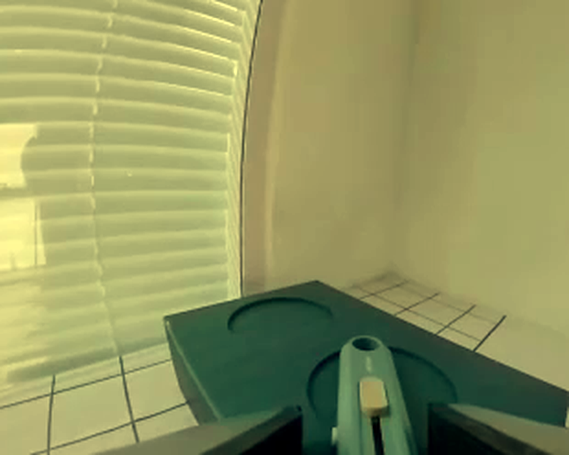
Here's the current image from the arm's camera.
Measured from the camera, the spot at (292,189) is 34.7 cm away.
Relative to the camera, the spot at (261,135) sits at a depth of 31.8 cm.
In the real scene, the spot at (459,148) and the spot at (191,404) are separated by 46.4 cm, point to point.
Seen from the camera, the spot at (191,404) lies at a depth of 17.1 cm.
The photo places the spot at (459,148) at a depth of 37.3 cm.
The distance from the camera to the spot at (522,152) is 29.2 cm.
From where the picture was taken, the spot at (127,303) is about 28.3 cm away.
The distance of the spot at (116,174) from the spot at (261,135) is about 15.4 cm.
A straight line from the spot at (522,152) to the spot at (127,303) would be 52.1 cm long.
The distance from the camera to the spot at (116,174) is 27.0 cm.
